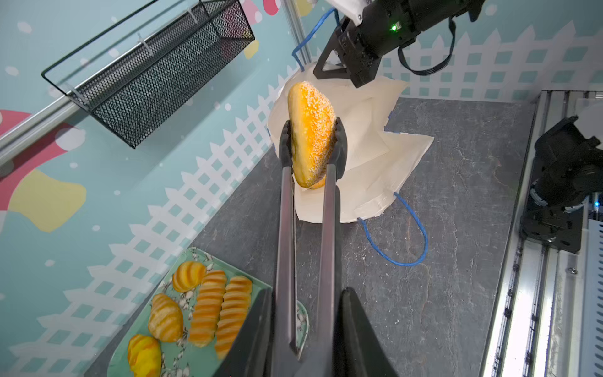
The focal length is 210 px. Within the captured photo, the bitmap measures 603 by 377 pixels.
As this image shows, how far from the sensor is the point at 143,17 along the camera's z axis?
48.1 cm

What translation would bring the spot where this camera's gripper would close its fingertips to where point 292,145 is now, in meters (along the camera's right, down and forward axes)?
(-0.008, -0.075, 0.056)

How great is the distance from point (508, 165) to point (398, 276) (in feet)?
1.11

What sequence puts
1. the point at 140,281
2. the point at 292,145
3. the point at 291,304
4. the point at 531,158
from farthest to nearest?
the point at 140,281, the point at 531,158, the point at 292,145, the point at 291,304

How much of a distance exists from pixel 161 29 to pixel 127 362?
2.440ft

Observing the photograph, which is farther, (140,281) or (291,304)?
(140,281)

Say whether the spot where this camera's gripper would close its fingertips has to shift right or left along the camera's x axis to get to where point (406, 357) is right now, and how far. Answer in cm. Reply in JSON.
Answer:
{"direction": "right", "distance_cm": 16.5}

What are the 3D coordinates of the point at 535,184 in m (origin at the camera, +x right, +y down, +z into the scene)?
(0.441, 0.004, 0.404)

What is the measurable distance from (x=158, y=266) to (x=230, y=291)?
33.4 centimetres

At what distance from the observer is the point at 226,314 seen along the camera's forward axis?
43.8cm

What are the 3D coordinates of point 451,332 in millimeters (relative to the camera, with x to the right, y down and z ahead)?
(235, 227, 340)

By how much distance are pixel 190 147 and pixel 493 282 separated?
767 millimetres

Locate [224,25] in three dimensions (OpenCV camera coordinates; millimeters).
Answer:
(-211, -379, 544)

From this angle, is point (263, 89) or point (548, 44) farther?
point (263, 89)

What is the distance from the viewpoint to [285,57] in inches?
32.15

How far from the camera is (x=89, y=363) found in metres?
0.57

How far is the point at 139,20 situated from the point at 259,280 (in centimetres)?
62.6

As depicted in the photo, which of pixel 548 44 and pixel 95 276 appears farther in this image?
pixel 95 276

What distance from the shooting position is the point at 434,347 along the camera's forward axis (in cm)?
33.7

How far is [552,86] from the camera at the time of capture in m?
0.52

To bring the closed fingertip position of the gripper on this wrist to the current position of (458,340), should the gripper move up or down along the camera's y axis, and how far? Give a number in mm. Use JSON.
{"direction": "down", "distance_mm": 182}

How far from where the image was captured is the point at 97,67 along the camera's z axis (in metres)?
0.45

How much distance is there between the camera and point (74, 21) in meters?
0.41

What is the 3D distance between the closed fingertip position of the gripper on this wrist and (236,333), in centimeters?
41.6

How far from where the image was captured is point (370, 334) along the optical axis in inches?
2.70

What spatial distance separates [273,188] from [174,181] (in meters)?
0.29

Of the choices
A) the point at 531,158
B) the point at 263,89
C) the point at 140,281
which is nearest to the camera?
the point at 531,158
